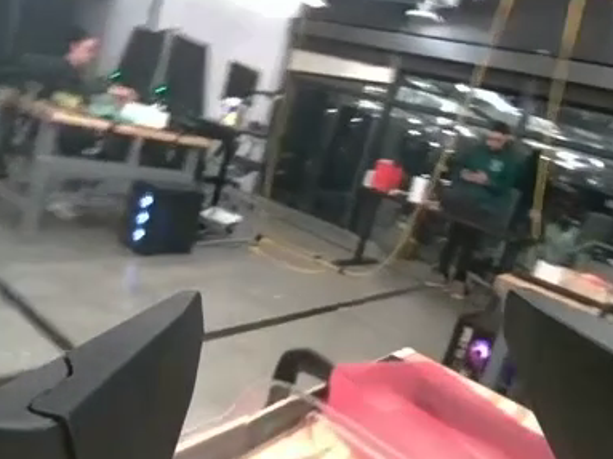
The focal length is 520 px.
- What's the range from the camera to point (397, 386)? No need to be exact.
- 0.7 m
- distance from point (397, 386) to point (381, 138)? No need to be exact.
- 4.3 m
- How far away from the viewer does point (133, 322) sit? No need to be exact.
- 0.1 m
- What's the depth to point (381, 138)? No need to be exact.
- 4.8 m
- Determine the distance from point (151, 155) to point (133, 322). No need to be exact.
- 3.8 m
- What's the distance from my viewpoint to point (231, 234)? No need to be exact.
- 4.4 m
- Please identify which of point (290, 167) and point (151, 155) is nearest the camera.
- point (151, 155)
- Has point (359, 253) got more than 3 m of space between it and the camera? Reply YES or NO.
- YES
